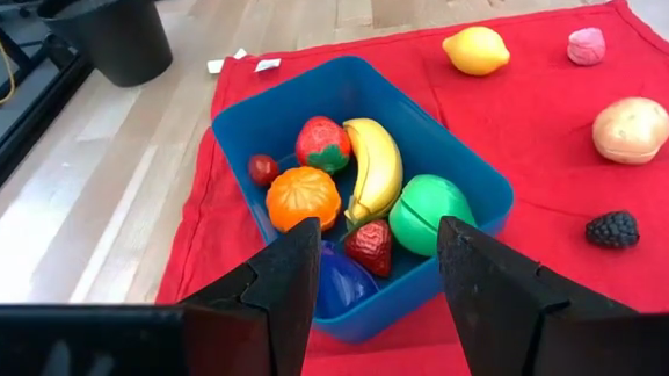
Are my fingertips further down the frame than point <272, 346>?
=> no
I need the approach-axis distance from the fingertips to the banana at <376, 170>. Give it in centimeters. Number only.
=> 15.2
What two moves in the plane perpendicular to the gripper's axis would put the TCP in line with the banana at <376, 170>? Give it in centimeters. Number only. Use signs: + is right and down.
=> (1.0, 3.4)
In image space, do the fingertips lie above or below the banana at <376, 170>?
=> below
